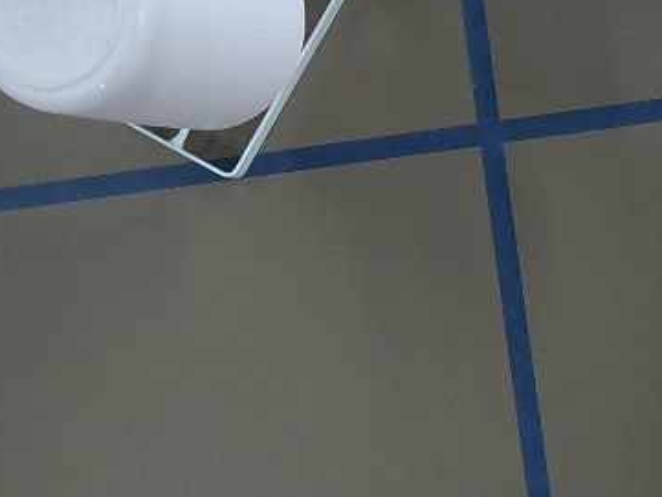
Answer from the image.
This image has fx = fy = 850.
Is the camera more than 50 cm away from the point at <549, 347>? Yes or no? No.
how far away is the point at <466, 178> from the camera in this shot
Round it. 36 cm.
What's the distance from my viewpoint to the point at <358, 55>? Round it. 37 cm.
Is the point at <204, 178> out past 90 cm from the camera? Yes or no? No.
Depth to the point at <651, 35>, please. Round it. 35 cm.
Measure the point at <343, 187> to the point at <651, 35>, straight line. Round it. 15 cm.
